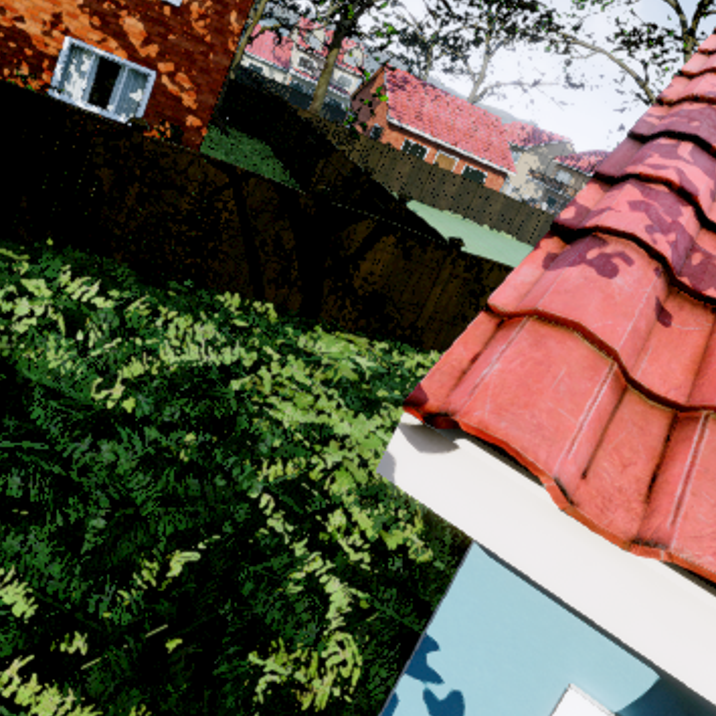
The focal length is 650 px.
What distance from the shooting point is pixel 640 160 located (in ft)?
8.61

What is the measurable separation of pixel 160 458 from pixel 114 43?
37.0ft

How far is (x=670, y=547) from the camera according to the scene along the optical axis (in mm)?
1492

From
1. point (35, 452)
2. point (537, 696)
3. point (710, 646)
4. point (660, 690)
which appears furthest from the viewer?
point (35, 452)

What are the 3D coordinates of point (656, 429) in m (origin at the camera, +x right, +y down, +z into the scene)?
(0.83, 0.19, 1.81)

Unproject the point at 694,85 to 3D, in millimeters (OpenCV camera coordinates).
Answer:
(1824, -1474, 3220)

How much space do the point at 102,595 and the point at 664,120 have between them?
16.9ft

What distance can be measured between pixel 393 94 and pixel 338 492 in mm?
39316

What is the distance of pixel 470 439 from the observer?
1.76 metres

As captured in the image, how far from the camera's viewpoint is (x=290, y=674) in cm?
561

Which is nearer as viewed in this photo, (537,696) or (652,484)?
(652,484)

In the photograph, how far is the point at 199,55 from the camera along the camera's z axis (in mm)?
14733

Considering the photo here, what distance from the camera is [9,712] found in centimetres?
453

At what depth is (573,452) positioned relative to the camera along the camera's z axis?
165 cm

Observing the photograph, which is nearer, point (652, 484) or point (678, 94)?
point (652, 484)

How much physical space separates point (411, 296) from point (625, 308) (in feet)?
37.0

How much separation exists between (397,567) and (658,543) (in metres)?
6.48

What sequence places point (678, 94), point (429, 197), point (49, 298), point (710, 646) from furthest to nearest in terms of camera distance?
1. point (429, 197)
2. point (49, 298)
3. point (678, 94)
4. point (710, 646)

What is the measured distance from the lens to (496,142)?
45324 millimetres

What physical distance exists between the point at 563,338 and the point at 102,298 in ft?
29.7

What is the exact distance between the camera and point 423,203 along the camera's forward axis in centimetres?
3742

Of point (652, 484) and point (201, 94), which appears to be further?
point (201, 94)

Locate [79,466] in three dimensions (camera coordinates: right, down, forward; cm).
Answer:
(-268, 98, 669)
